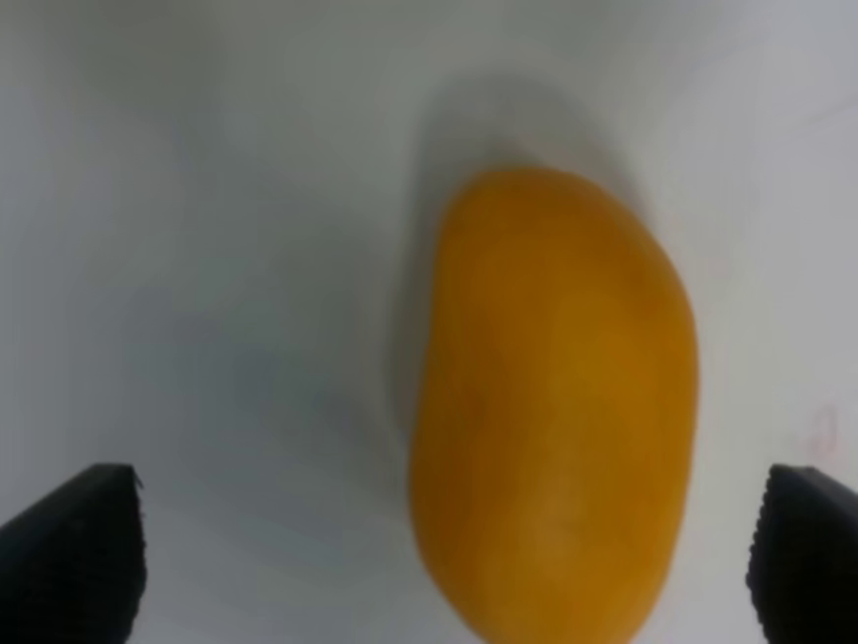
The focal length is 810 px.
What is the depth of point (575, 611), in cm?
17.1
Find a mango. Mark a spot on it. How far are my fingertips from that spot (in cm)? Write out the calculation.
Where the fingertips would meet: at (448, 526), depth ≈ 12.0 cm
Mango: at (551, 401), depth ≈ 16.3 cm
Forward = object depth - fingertip depth = 16.3 - 12.0 = 4.3 cm
Right of the fingertips ≈ 2.2 cm
Down from the fingertips ≈ -1.4 cm
Total distance = sqrt(forward^2 + right^2 + down^2) = sqrt(4.3^2 + 2.2^2 + (-1.4)^2) = 5.0 cm
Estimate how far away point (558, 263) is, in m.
0.162
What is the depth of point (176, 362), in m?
0.217
